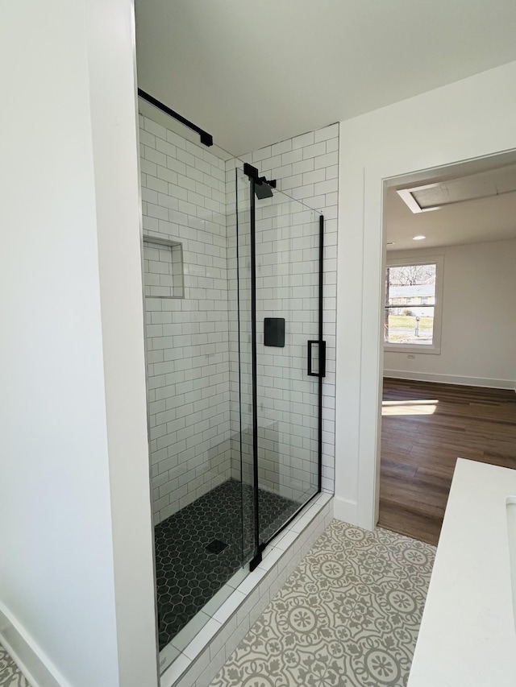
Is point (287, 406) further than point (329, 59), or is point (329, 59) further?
point (287, 406)

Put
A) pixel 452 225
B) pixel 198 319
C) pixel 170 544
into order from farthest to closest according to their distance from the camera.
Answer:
1. pixel 452 225
2. pixel 198 319
3. pixel 170 544

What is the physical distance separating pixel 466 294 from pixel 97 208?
6593 millimetres

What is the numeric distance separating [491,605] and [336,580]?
4.29 feet

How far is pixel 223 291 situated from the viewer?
2.62 meters

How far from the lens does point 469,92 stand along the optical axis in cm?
165

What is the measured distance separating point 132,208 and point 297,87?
4.52 ft

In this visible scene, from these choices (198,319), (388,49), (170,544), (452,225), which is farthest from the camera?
(452,225)

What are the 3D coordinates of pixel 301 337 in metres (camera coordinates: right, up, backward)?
(0.31, 0.05, -2.28)

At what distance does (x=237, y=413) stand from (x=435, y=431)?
2.71 metres

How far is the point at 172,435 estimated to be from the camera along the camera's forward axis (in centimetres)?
228

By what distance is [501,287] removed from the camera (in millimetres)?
5555

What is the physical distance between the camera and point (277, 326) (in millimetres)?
2238

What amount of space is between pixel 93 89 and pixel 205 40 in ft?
3.06

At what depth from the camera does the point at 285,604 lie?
1.62 metres

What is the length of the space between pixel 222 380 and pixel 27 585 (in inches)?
64.8

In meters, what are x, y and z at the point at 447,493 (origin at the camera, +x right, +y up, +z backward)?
(1.52, -1.20, -2.61)

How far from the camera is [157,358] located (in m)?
2.15

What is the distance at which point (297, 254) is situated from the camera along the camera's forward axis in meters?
2.22

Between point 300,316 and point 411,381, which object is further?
point 411,381

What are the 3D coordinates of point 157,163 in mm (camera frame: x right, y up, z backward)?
(-642, 1151, -2080)

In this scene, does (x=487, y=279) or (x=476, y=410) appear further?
(x=487, y=279)

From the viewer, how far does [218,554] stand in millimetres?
1825
